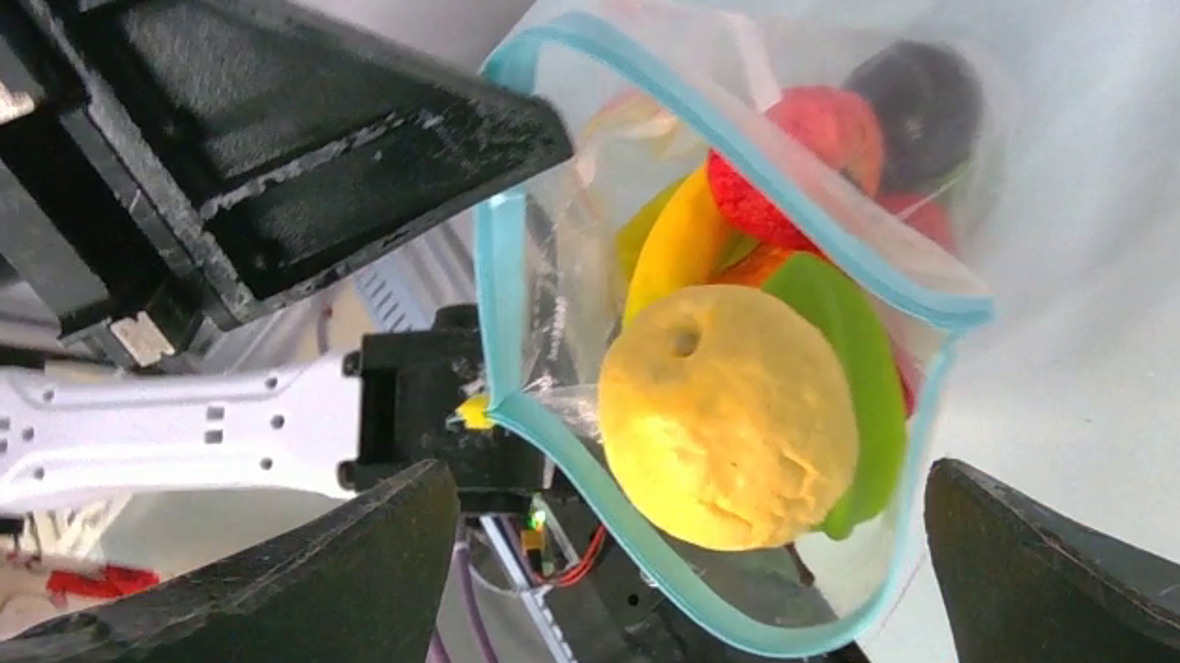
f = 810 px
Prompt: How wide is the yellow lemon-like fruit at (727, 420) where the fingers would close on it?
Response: 69 mm

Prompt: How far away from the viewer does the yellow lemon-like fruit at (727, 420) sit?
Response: 202 mm

